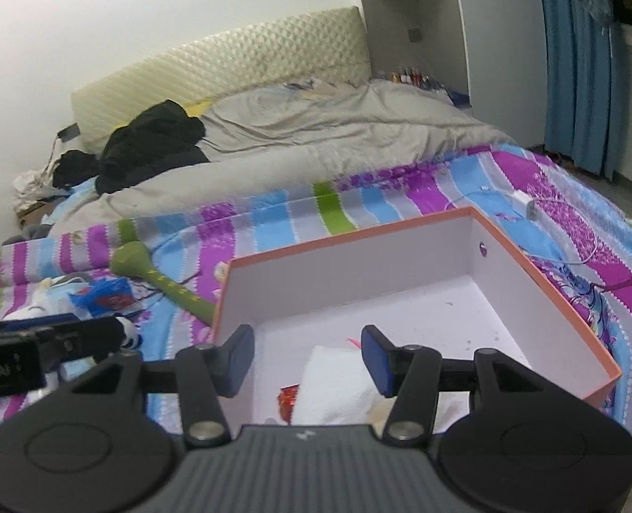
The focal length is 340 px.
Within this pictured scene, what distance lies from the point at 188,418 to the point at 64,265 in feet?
3.032

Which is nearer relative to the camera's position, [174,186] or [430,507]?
[430,507]

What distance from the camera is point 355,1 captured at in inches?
67.12

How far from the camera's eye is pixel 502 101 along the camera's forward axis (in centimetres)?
172.9

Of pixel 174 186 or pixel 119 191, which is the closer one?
pixel 174 186

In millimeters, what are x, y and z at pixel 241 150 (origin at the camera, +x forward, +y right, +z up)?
(1044, -240, 343)

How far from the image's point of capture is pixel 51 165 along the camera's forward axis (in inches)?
62.69

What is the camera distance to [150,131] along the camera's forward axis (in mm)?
1053

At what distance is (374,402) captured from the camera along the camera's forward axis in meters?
0.316

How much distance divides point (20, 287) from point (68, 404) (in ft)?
3.462

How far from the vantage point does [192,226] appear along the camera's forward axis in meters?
0.732

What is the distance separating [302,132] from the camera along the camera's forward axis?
3.361 ft

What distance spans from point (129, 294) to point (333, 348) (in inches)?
15.67

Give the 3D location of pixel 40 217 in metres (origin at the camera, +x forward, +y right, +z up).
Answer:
(1.486, -1.596, 0.223)

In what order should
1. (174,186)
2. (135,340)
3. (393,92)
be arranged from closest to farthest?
(135,340), (174,186), (393,92)

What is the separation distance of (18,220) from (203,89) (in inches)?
56.83

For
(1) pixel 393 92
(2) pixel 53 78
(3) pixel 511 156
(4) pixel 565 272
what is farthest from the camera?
(2) pixel 53 78

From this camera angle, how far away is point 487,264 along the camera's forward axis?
414mm

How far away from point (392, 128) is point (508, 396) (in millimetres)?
921

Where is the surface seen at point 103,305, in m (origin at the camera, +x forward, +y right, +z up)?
(0.513, -0.373, -0.087)

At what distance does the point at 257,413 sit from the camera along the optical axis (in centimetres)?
37.2

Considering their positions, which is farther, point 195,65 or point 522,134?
point 522,134

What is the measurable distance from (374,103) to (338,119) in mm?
219
